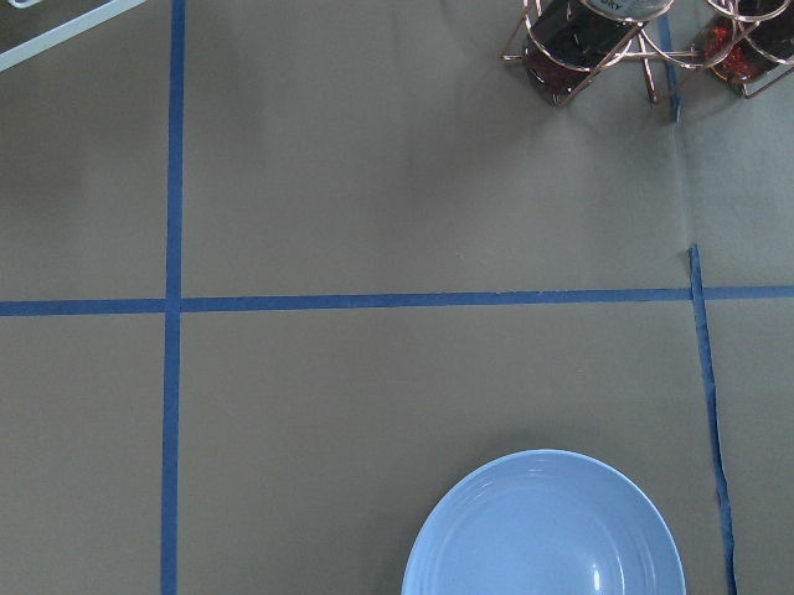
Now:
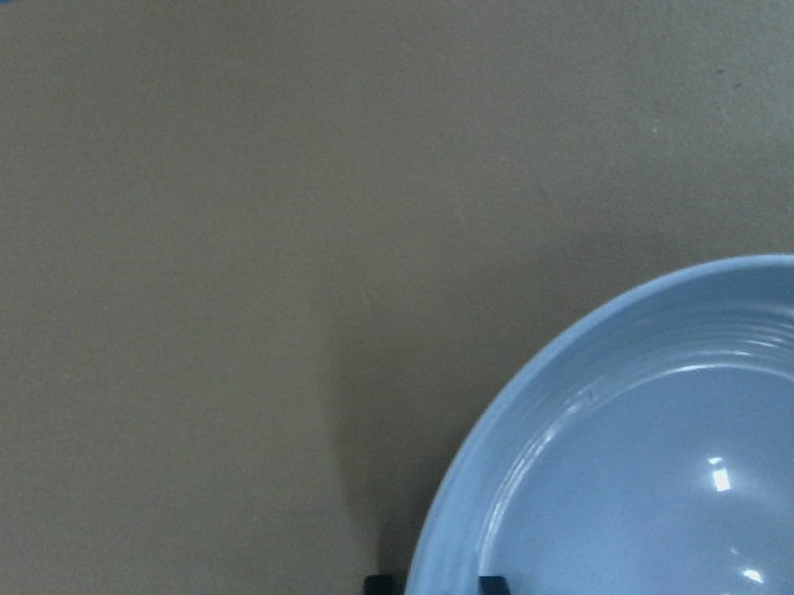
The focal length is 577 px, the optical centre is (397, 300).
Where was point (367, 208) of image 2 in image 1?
[445, 395]
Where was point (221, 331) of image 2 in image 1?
[380, 431]
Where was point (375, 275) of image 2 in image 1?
[442, 422]
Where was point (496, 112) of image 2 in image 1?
[503, 368]
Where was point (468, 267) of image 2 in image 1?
[478, 427]
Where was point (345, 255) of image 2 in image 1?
[433, 412]
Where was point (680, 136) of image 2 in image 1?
[574, 393]
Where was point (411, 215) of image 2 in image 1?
[461, 401]
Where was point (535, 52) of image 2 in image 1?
[523, 348]
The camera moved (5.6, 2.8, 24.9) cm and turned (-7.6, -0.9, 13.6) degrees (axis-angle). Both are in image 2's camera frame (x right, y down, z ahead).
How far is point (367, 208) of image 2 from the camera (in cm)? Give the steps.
Match in image 1: (445, 395)
Lens distortion: small
Without the rotation = (445, 395) rotated by (7.6, 0.9, -13.6) degrees = (465, 304)
Disparity in x = 465 - 367 = 98 px
Pixels from centre = 465 - 397 = 68 px
Depth = (focal length · move right - pixels from centre · move ahead) / disparity = (577 · 5.6 - 68 · 24.9) / 98 = (3231.2 - 1693.2) / 98 = 1538 / 98 = 15.7 cm
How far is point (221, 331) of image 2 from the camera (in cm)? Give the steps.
Match in image 1: (380, 431)
Lens distortion: small
Without the rotation = (380, 431) rotated by (7.6, 0.9, -13.6) degrees = (411, 352)
Disparity in x = 411 - 221 = 190 px
Pixels from centre = 411 - 397 = 14 px
Depth = (focal length · move right - pixels from centre · move ahead) / disparity = (577 · 5.6 - 14 · 24.9) / 190 = (3231.2 - 348.6) / 190 = 2882.6 / 190 = 15.2 cm
